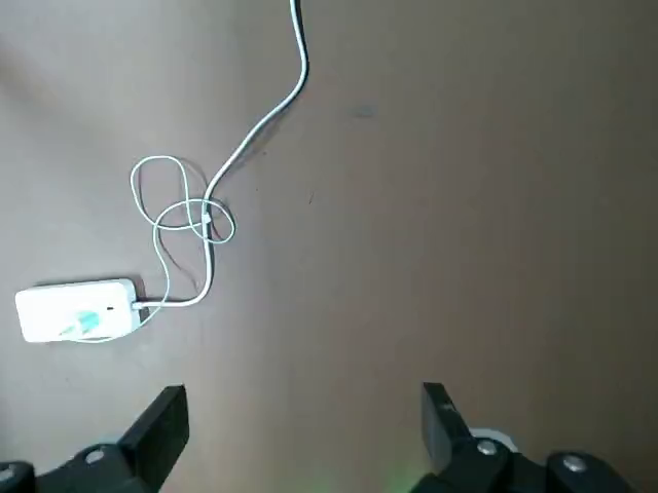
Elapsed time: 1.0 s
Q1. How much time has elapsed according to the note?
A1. The elapsed time is 1.0 s.

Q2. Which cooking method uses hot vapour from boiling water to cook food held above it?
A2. Steaming

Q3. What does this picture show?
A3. A white power strip with its cord and a thin, looped white cable lies on a plain brownish-grey surface, with black gripper parts at the bottom edge.

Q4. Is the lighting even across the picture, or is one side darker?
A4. The right side is darker

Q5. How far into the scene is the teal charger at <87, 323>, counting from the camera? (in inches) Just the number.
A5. 24.9

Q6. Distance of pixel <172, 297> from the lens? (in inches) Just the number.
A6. 25.7

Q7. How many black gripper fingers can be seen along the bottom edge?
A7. Two

